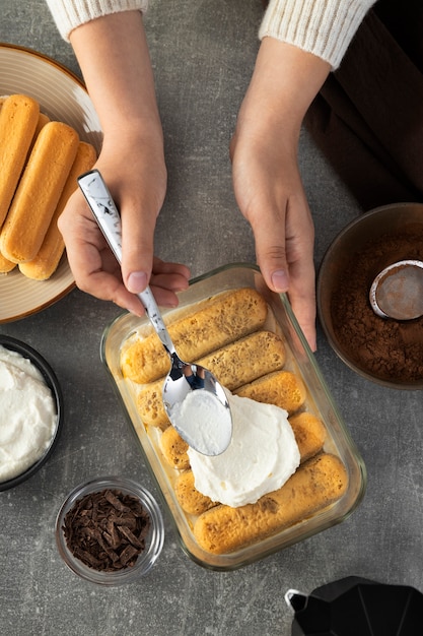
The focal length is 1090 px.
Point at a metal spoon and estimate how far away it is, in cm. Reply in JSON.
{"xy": [182, 375], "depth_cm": 73.3}
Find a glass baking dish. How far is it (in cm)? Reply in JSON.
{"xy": [292, 362], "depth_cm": 76.9}
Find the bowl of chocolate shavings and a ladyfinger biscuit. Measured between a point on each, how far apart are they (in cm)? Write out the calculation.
Bowl of chocolate shavings: at (110, 530), depth ≈ 76.9 cm
Ladyfinger biscuit: at (273, 508), depth ≈ 73.8 cm
Gap in the image plane ≈ 11.5 cm
Depth gap = 76.9 - 73.8 = 3.1 cm
Straight-line distance = √(gap in the image plane² + depth gap²) = √(11.5² + 3.1²) = 11.9 cm
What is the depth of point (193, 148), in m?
0.820
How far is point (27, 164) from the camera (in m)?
0.775
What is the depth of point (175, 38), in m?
0.824
